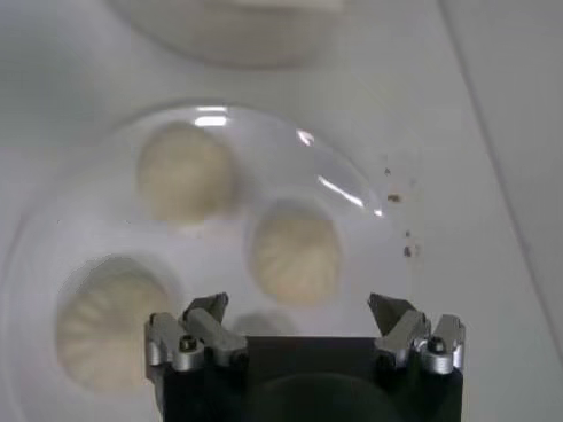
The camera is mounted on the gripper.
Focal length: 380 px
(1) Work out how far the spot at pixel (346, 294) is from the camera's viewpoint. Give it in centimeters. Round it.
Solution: Approx. 33 centimetres
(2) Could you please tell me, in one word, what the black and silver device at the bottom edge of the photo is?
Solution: Gripper
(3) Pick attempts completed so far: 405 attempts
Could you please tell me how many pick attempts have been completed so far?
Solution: 405 attempts
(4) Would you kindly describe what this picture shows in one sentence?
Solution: A robot gripper is held above a plate with pale, round, pleated buns on a white surface, with a few brown crumbs to the right and part of another round dish at the top.
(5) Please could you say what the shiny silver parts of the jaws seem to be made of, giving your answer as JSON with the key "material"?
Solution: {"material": "metal"}
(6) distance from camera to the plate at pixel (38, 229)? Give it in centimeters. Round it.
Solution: Approx. 27 centimetres
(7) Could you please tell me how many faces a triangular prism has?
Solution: Five faces
